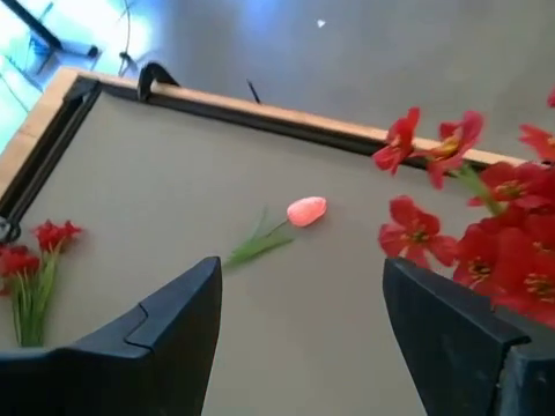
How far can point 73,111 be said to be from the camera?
70.2 centimetres

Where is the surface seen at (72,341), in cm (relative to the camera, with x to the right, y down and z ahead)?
(-28.7, 18.7, 51.9)

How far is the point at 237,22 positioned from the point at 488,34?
1.224 m

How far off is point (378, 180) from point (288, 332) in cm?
21.3

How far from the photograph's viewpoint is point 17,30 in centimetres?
263.1

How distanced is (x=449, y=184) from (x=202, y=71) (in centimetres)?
176.0

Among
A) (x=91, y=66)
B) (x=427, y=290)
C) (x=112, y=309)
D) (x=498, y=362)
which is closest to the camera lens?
(x=498, y=362)

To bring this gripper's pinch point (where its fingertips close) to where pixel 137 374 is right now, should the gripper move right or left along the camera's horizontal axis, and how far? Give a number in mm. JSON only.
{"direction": "left", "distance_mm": 30}

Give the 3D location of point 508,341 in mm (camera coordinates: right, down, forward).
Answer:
(38, 22, 62)

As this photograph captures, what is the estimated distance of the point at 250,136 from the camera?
55.9 centimetres

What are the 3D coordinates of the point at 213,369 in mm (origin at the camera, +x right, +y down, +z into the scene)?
(-76, 191, 442)

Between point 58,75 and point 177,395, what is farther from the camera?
point 58,75

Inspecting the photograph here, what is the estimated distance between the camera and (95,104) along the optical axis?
2.305 ft

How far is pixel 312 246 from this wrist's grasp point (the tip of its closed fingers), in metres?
0.357

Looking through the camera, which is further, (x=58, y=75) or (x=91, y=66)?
(x=91, y=66)

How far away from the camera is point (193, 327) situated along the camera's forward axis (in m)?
0.076

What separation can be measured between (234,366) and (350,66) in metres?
1.503

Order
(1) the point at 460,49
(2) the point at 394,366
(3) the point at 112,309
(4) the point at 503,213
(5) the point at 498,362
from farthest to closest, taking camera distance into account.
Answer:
(1) the point at 460,49
(3) the point at 112,309
(2) the point at 394,366
(4) the point at 503,213
(5) the point at 498,362

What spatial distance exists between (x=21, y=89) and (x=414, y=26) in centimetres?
240.7

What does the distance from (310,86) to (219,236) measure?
52.21 inches

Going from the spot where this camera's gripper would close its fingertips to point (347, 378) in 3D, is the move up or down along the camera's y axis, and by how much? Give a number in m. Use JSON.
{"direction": "down", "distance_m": 0.161}

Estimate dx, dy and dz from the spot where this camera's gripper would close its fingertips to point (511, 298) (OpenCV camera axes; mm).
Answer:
(86, 19, 43)

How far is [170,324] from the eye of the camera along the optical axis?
65 millimetres

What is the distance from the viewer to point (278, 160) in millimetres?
528

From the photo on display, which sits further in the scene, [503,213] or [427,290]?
[503,213]

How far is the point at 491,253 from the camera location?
169 millimetres

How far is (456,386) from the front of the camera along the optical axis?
0.072 meters
